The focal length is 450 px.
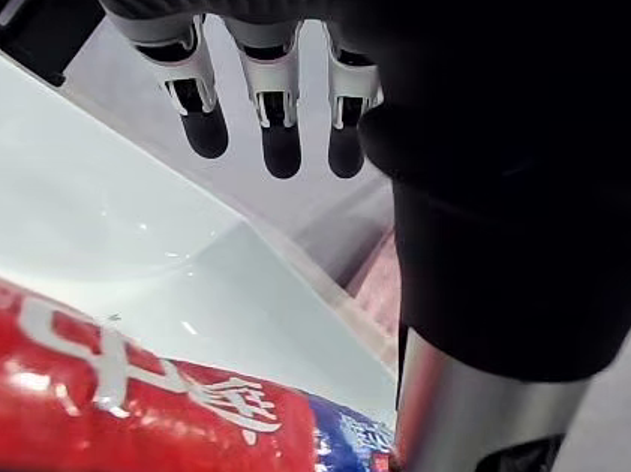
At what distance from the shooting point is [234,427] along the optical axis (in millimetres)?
92

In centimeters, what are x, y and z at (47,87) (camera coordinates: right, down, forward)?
(-18.8, -10.5, 34.4)

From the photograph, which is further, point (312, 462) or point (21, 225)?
point (21, 225)

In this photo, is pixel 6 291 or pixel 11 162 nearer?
pixel 6 291

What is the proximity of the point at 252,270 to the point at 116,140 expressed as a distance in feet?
0.517

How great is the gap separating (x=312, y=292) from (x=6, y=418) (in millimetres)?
324

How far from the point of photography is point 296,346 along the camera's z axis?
1.209 ft

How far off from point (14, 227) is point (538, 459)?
38.1 cm

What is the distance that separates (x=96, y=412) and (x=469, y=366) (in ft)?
0.214

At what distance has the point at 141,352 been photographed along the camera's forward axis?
9.2 centimetres

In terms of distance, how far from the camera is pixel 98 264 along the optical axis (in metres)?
0.399

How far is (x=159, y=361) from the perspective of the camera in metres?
0.095

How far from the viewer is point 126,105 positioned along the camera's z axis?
474 millimetres

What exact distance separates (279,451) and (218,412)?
0.016m

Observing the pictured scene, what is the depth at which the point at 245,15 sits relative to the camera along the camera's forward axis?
0.287 ft

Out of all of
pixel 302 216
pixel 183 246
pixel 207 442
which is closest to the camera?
pixel 207 442

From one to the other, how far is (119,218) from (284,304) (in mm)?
156

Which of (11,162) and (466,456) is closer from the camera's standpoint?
(466,456)

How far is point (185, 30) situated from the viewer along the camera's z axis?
121 millimetres

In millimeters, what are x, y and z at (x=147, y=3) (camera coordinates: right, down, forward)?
(-32, -46, 93)

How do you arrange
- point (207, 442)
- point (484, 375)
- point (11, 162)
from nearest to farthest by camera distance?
point (484, 375), point (207, 442), point (11, 162)

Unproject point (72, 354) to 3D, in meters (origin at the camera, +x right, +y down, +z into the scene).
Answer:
(-0.042, 0.021, 0.085)

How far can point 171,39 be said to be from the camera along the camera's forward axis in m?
0.124
